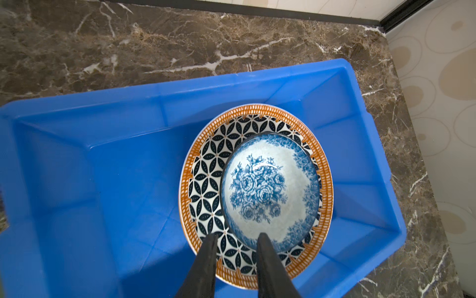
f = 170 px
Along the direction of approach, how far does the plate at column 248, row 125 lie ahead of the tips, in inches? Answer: Around 6.1 in.
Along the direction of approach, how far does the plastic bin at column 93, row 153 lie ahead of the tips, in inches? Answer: Around 4.6 in.
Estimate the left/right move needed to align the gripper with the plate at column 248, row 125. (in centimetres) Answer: 2.0 cm right.
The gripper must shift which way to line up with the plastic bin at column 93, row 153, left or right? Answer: Left.
